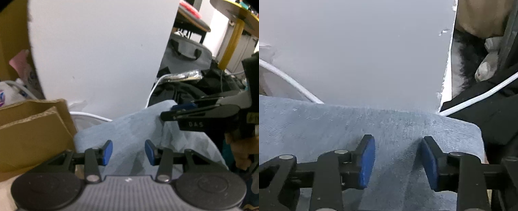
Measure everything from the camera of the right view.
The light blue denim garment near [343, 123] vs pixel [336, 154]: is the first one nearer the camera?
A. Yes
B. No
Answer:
B.
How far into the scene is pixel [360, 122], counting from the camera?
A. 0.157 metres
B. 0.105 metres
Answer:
A.
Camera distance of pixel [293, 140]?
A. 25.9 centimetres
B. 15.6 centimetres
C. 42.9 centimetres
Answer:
B.
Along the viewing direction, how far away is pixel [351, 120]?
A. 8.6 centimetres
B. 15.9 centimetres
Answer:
B.
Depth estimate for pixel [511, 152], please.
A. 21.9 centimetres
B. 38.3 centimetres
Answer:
A.
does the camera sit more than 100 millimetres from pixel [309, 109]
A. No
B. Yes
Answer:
B.
